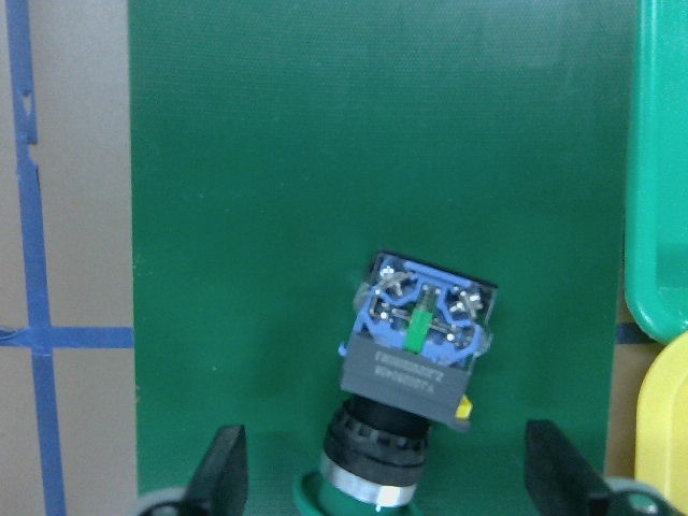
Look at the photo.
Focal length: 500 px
depth order the surface at (438, 330) vs the surface at (647, 364) - farther: The surface at (647, 364)
distance between the surface at (367, 51) and the surface at (647, 364): 7 inches
the surface at (275, 218) z-depth: 6 inches
viewer distance to the surface at (367, 51): 6 inches
distance camera to the surface at (498, 405): 6 inches
the surface at (334, 198) depth (from camera): 6 inches
